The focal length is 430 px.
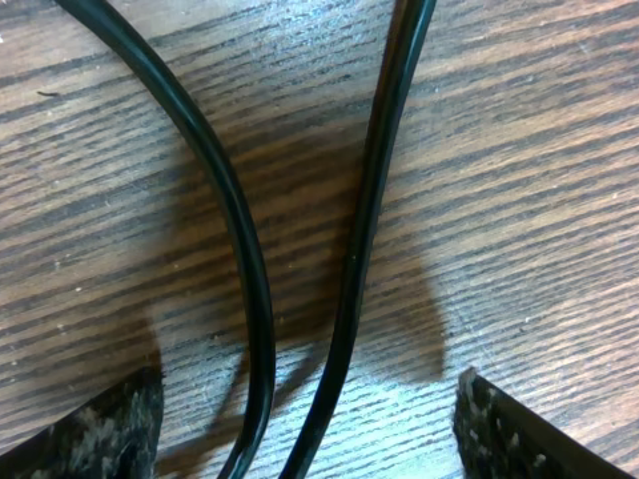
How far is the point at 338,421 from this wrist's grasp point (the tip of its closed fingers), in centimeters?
1.5

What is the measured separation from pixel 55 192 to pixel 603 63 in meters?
0.112

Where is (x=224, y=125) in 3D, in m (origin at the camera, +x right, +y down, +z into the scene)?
(-0.018, -0.022, 0.082)

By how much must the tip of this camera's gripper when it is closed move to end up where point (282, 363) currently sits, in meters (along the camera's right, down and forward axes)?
(-0.006, -0.006, 0.003)

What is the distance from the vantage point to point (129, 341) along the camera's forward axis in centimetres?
9.2

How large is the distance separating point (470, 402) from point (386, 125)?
0.059m

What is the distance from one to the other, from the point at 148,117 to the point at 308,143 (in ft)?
0.099

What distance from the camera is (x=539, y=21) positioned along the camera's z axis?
84 millimetres

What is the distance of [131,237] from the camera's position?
0.086m

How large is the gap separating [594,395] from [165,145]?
0.394 ft

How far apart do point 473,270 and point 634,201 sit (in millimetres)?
40

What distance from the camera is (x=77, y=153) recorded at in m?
0.080

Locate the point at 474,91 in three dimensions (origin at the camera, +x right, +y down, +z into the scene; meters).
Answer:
(0.031, -0.029, 0.086)

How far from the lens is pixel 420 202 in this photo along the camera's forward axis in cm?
9.1

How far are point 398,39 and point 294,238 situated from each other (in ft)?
0.143

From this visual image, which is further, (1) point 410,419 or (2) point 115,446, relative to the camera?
(1) point 410,419

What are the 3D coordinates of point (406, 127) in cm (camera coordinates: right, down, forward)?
(1.7, -2.2, 8.6)

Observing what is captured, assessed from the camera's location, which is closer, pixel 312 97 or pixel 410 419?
pixel 312 97

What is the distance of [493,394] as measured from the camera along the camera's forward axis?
79 millimetres

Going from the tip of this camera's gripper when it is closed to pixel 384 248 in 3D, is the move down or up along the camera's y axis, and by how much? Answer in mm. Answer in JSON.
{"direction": "up", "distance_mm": 32}

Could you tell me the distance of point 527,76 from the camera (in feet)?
0.283

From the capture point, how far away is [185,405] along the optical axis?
0.098 m

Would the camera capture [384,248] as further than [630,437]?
No

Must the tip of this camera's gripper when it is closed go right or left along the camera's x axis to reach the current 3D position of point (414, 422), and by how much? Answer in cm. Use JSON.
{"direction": "right", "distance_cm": 2.6}

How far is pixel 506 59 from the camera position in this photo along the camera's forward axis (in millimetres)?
85
